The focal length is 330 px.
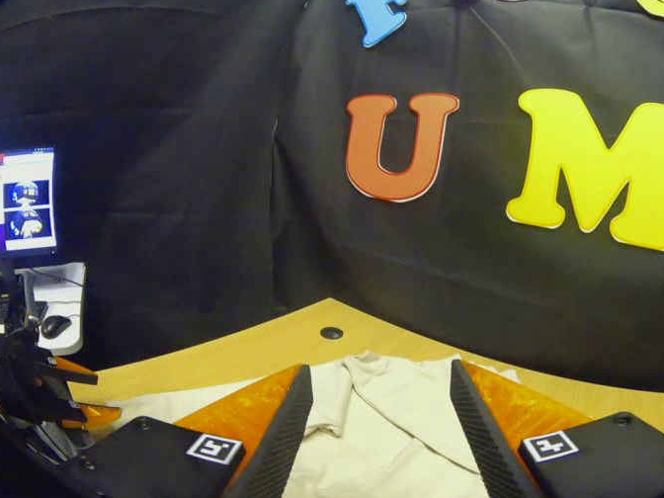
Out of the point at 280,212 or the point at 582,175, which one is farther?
the point at 280,212

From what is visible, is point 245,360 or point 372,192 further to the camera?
point 372,192

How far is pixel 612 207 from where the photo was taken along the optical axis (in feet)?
1.291

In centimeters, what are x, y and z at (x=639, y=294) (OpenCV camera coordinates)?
(55.4, 11.4, 37.0)

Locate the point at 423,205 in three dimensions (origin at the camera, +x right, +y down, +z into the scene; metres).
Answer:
(0.206, -0.112, 0.688)

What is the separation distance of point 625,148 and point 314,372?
0.764 meters

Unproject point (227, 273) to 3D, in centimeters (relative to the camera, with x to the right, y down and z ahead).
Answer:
(-34.8, 9.4, 101.4)

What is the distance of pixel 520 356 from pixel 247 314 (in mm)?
876

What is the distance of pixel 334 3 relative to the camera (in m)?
0.760

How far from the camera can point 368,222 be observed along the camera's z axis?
31.70 inches

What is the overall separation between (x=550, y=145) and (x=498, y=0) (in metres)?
0.444

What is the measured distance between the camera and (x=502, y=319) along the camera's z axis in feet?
1.938

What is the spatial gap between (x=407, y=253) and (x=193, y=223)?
668 millimetres

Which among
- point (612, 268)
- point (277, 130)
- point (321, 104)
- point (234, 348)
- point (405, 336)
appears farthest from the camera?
point (277, 130)

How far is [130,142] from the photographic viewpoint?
0.805m

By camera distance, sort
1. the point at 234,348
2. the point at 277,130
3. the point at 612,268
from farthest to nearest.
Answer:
1. the point at 277,130
2. the point at 234,348
3. the point at 612,268

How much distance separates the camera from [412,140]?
67.7cm

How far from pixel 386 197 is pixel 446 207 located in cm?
16.2

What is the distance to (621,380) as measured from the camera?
0.399 m

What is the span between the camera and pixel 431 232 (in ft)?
2.247

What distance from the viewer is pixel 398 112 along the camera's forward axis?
687 mm

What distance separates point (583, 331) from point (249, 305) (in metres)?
0.999

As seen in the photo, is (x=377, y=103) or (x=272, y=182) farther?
(x=272, y=182)
